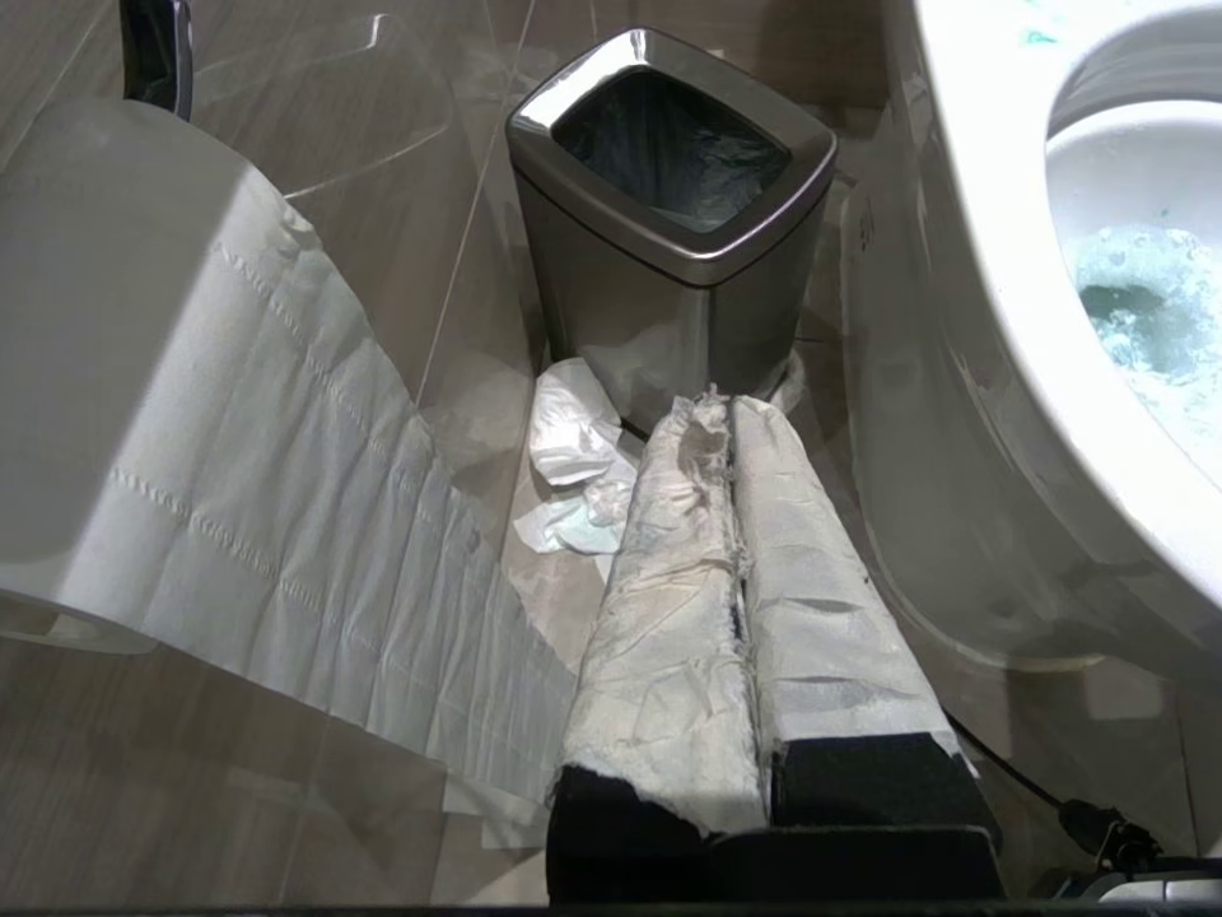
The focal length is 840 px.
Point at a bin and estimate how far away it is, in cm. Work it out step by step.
Pixel: (671, 163)
Endpoints: (531, 253), (827, 191)
Apparent span = √((827 − 531)² + (253 − 191)²) = 302 px
True span ≈ 24.8 cm
Distance from the camera = focal length × true span ÷ apparent span = 840 × 24.8 ÷ 302 = 69.0 cm
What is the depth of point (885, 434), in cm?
77.8
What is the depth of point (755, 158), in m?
0.677
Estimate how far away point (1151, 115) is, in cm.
55.4
